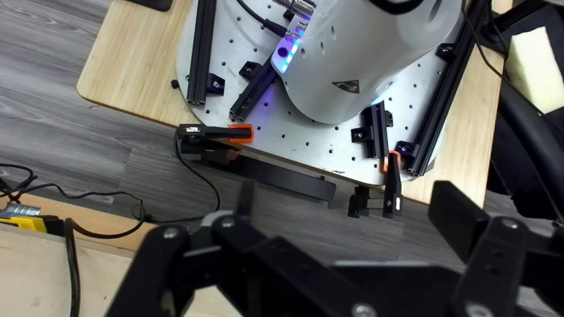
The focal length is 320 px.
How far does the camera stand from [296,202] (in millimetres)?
1437

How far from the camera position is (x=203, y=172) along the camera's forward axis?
1.375m

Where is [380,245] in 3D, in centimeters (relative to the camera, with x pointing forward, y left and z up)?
(149.0, -44.5, -39.6)

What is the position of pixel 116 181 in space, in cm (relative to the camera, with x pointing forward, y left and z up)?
(133.0, 69.1, -9.0)

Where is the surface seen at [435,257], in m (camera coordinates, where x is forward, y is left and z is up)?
(1.531, -0.718, -0.468)

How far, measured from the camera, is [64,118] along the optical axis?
133.3 centimetres

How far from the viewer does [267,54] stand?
0.511 metres

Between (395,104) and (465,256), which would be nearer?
(465,256)

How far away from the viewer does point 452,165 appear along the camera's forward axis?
57.4 cm

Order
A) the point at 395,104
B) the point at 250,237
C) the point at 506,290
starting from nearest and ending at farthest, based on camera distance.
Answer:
the point at 506,290
the point at 250,237
the point at 395,104

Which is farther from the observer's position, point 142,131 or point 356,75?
point 142,131

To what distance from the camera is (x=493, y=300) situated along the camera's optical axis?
2.86 inches

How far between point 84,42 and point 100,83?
1.162 metres

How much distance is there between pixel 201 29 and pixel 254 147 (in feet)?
0.633

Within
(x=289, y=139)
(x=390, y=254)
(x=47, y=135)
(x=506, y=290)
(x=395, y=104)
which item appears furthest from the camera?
(x=390, y=254)

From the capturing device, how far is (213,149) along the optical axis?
563 mm

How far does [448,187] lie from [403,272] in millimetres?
69

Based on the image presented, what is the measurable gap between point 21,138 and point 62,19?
53.3cm

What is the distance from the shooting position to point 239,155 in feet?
4.363

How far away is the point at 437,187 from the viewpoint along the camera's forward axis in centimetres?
15.4

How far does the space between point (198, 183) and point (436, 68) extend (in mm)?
1045

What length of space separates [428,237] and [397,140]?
3.875ft

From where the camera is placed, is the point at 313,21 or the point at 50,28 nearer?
the point at 313,21
